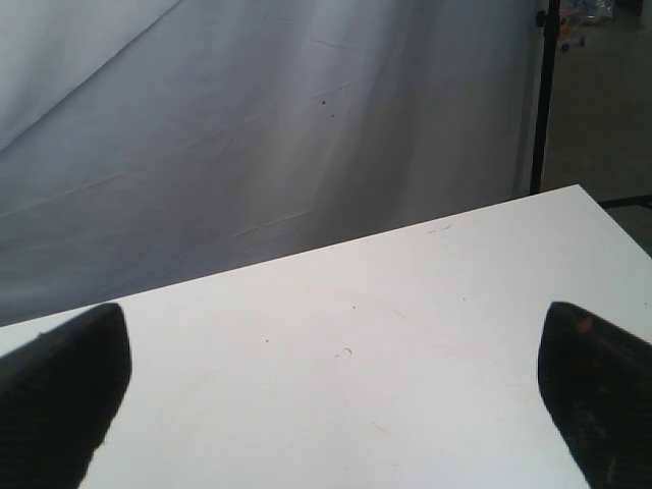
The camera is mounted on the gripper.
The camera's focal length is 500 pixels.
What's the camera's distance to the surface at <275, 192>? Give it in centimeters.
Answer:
The estimated depth of the surface at <275, 192> from the camera is 102.5 centimetres.
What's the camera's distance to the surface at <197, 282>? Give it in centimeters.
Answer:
The estimated depth of the surface at <197, 282> from the camera is 49.3 centimetres.
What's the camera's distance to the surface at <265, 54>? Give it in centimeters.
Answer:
The estimated depth of the surface at <265, 54> from the camera is 87.3 centimetres.
